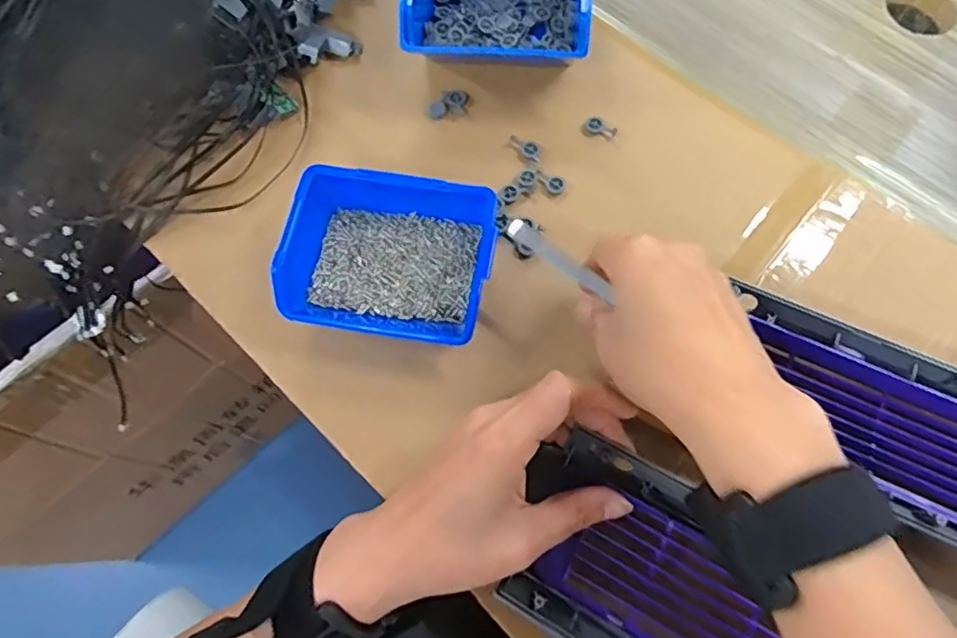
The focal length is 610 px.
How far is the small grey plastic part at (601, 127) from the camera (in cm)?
39.6
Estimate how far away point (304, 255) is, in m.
0.318
